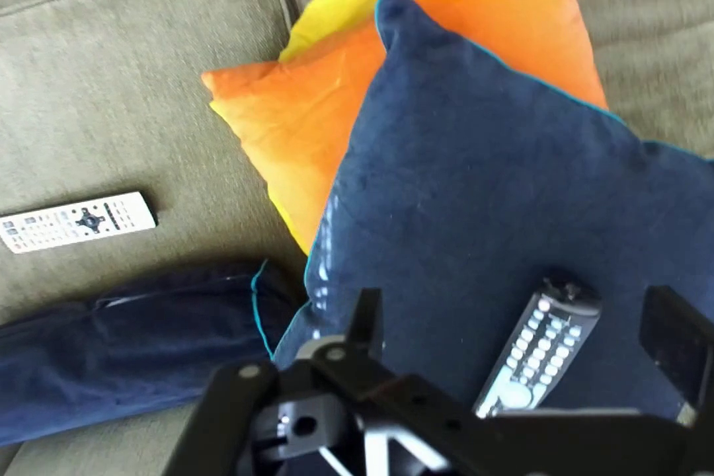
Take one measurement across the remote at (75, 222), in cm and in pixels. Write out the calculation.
Actual size ≈ 5.3 cm
Opposite edges: (72, 204), (79, 242)
Size in pixels = sqrt((79 - 72)^2 + (242 - 204)^2) = 39 px
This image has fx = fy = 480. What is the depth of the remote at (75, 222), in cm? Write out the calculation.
Distance = focal length * actual size / size in pixels = 480 * 5.3 / 39 = 65.2 cm
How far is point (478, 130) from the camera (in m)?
0.360
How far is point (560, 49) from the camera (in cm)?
47.1
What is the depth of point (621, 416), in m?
0.096
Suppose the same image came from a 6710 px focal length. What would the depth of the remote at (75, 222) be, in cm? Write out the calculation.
Distance = focal length * actual size / size in pixels = 6710 * 5.3 / 39 = 911.9 cm
